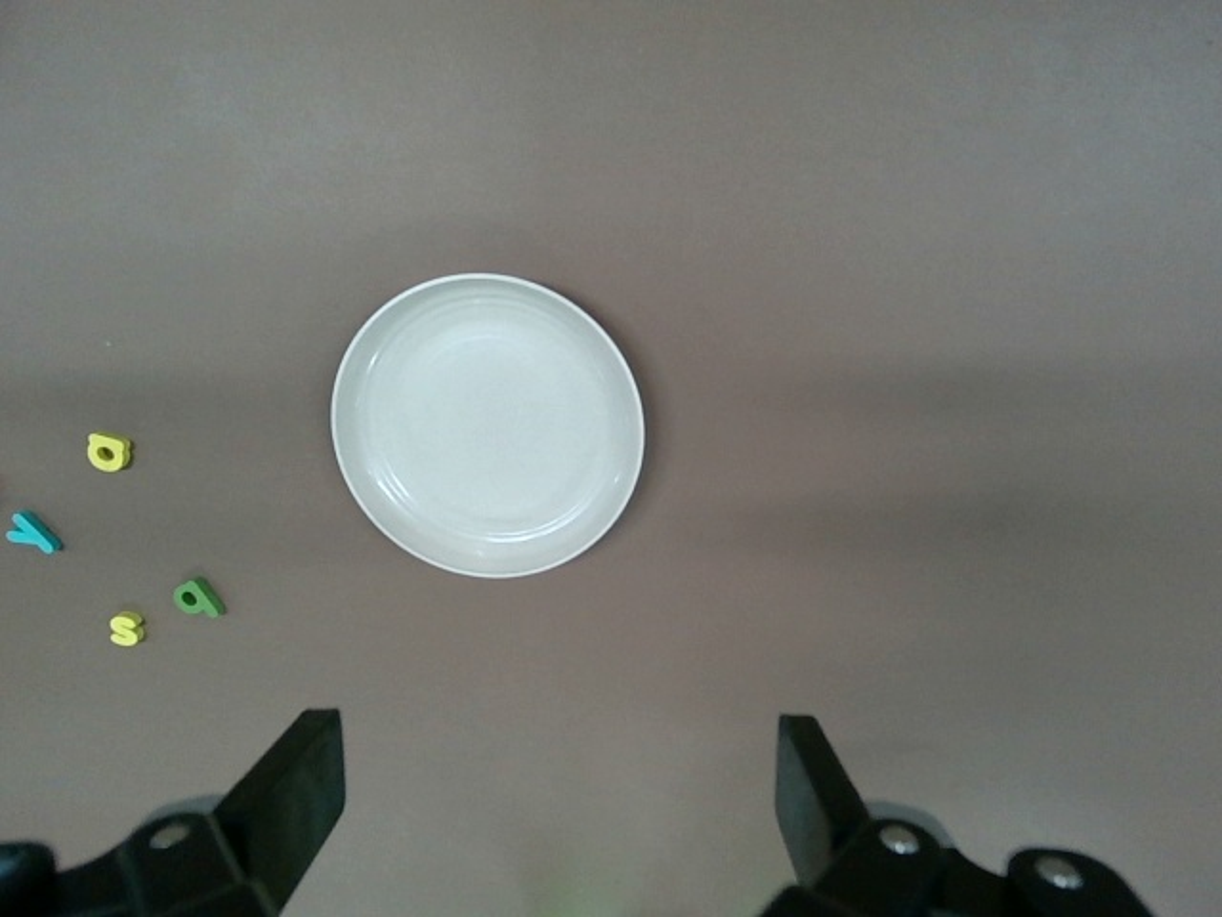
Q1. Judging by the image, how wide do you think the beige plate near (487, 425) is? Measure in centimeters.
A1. 19.9cm

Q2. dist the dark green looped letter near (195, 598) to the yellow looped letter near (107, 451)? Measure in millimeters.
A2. 120mm

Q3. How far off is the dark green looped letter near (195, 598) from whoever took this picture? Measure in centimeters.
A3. 53.6cm

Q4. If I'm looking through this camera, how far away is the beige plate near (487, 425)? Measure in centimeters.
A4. 48.6cm

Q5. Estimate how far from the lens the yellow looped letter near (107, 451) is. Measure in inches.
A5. 20.0in

